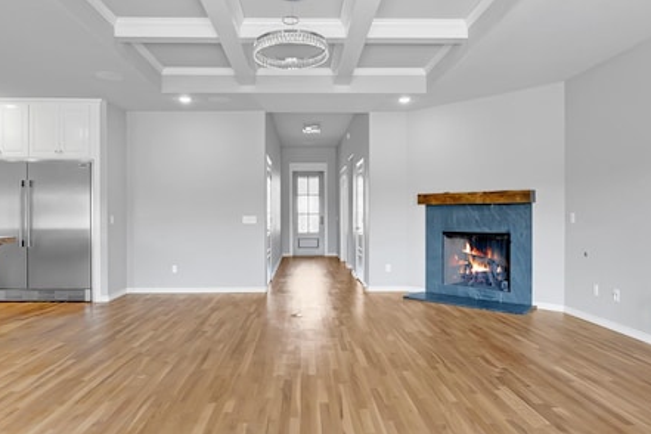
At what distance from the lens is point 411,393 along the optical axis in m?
2.71

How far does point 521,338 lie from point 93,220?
5.25 m

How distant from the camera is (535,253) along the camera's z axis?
5315 millimetres

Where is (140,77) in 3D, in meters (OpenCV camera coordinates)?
(-2.06, -1.55, 4.71)

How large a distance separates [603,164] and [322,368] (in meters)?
3.60

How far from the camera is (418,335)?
159 inches

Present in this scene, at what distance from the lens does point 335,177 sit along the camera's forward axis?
37.6 ft

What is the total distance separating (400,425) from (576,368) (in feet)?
5.67

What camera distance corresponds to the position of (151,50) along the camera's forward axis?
4559 millimetres

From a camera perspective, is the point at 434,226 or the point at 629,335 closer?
the point at 629,335

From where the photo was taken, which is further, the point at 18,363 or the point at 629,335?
the point at 629,335

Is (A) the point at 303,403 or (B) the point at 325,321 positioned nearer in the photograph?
(A) the point at 303,403

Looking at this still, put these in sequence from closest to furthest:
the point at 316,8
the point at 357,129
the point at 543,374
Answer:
the point at 543,374 < the point at 316,8 < the point at 357,129

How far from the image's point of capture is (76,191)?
219 inches

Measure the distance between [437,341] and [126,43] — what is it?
409cm

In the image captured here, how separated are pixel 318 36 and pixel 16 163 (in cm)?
466

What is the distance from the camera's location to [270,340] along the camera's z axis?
152 inches

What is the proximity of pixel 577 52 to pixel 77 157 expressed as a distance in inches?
233

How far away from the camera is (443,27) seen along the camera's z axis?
13.3 feet

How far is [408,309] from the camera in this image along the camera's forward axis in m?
5.16

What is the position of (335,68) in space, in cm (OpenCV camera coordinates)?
(12, -176, 509)

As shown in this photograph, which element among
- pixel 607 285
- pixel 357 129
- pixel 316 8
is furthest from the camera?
pixel 357 129

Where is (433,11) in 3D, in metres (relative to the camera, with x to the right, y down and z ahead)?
(0.95, -1.82, 3.83)
